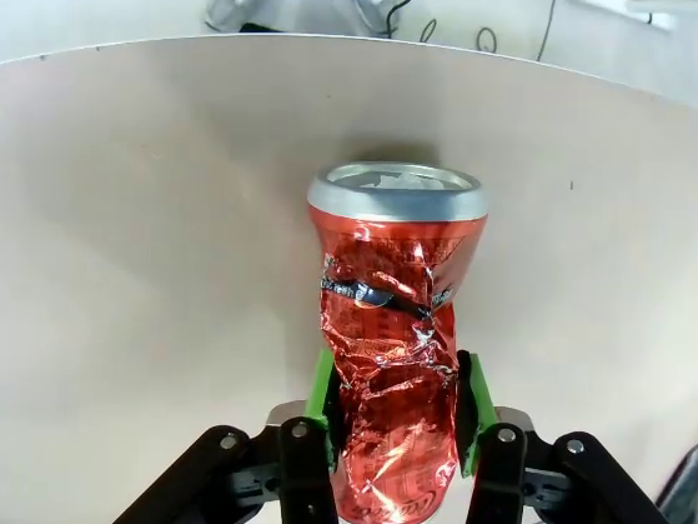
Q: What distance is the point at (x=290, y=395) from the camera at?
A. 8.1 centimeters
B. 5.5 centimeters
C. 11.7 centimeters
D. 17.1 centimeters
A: D
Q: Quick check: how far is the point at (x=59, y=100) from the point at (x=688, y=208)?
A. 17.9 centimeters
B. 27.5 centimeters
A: B
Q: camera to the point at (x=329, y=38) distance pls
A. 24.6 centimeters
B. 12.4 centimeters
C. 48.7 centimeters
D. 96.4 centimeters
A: B
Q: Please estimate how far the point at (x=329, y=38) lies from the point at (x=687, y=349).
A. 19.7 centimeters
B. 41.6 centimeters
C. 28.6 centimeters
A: C
